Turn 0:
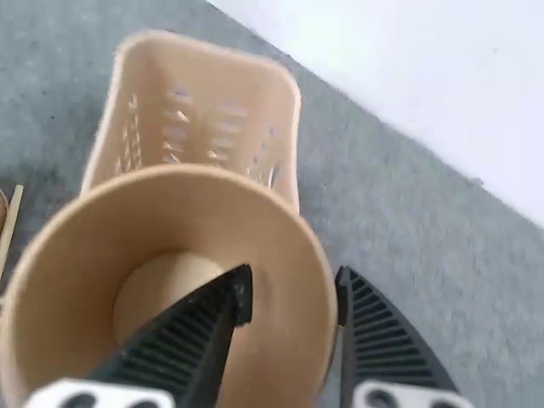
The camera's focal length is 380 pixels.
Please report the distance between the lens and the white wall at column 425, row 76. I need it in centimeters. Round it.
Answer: 41 centimetres.
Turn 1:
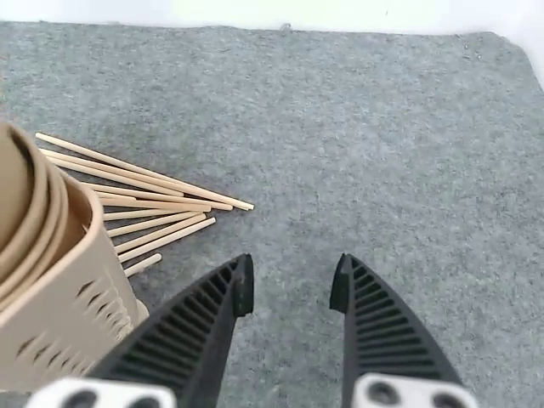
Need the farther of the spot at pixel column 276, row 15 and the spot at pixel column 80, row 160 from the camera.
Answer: The spot at pixel column 276, row 15.
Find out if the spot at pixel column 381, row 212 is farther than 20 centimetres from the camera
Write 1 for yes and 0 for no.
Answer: 1
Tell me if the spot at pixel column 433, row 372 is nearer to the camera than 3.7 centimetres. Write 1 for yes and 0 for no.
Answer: 0
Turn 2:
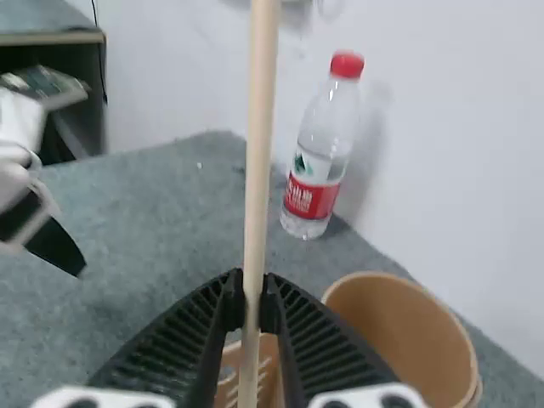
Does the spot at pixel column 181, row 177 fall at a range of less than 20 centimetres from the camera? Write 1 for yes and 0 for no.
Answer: 0
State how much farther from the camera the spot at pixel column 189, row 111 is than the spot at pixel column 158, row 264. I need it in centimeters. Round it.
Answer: 29 centimetres.
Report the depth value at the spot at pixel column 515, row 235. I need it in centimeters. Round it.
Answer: 37 centimetres.
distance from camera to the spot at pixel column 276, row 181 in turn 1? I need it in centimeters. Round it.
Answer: 34 centimetres.
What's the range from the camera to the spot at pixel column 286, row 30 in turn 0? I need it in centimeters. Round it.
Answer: 43 centimetres.
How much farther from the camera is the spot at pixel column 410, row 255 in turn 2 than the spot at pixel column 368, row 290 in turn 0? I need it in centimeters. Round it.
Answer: 35 centimetres.
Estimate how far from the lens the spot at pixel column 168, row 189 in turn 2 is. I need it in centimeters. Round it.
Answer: 51 centimetres.
